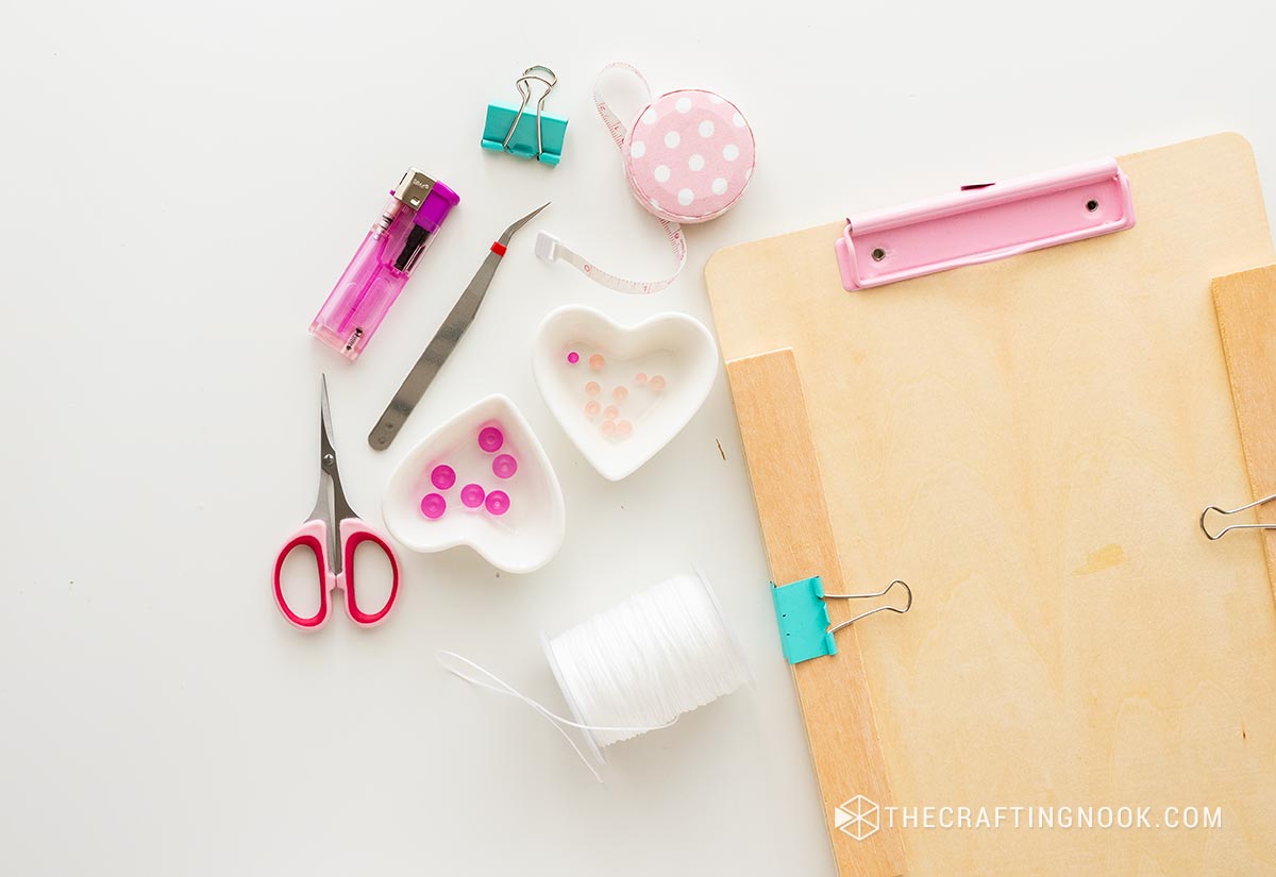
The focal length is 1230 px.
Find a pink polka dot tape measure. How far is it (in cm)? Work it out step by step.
Pixel: (671, 168)
Opposite edges: (592, 279), (722, 97)
Span in the image = sqrt((722 - 592)**2 + (279 - 97)**2) = 224 px
Real span ~ 9.0 cm
Distance = focal length * real span / span in the image = 1230 * 9.0 / 224 = 49.4 cm
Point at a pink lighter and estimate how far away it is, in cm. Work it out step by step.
Pixel: (382, 264)
Opposite edges: (331, 346), (435, 183)
Span in the image = sqrt((435 - 331)**2 + (346 - 183)**2) = 193 px
Real span ~ 7.9 cm
Distance = focal length * real span / span in the image = 1230 * 7.9 / 193 = 50.3 cm
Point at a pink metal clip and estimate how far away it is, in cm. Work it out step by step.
Pixel: (984, 224)
Opposite edges: (838, 257), (1127, 191)
Span in the image = sqrt((1127 - 838)**2 + (257 - 191)**2) = 296 px
Real span ~ 12.1 cm
Distance = focal length * real span / span in the image = 1230 * 12.1 / 296 = 50.3 cm
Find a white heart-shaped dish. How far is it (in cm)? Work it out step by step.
Pixel: (621, 382)
Opposite edges: (536, 377), (712, 385)
Span in the image = sqrt((712 - 536)**2 + (385 - 377)**2) = 176 px
Real span ~ 7.2 cm
Distance = focal length * real span / span in the image = 1230 * 7.2 / 176 = 50.3 cm
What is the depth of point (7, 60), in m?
0.509
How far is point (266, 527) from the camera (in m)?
0.506
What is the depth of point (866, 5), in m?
0.518
